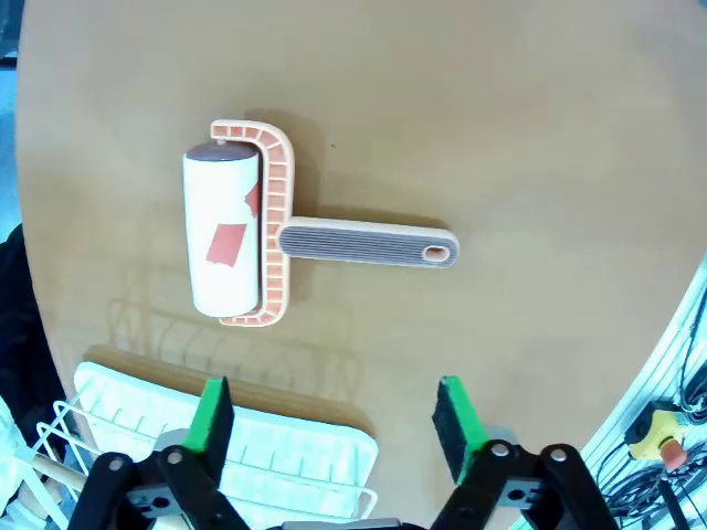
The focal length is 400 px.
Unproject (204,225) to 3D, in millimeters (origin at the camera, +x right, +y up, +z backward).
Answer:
(-84, 26, -215)

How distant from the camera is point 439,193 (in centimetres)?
24.3

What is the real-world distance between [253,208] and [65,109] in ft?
0.593

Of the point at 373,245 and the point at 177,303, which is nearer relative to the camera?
the point at 373,245

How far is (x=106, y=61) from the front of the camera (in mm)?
210

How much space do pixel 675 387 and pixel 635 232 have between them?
37.3 centimetres

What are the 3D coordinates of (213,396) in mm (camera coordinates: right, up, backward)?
(-48, -42, -126)

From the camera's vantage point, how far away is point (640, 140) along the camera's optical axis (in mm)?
208

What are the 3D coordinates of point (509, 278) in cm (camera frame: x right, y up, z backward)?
(11.0, -0.4, -26.8)

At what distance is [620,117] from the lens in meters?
0.204

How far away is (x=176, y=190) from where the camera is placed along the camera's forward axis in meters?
0.256

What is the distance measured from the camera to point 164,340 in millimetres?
326

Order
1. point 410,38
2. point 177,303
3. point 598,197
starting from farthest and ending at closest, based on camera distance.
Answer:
1. point 177,303
2. point 598,197
3. point 410,38

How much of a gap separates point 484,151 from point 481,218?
0.044 m

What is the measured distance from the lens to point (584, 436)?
353 mm

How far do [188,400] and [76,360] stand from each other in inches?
5.94

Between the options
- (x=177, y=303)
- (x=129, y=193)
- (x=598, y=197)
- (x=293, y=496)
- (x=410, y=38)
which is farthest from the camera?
(x=293, y=496)

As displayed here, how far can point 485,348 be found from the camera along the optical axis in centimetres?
30.0

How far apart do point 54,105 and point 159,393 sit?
26.0cm

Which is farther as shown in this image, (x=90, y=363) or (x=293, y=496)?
(x=293, y=496)

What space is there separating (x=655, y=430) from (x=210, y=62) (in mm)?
685

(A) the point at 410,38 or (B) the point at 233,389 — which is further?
(B) the point at 233,389

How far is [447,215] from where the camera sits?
0.819 feet
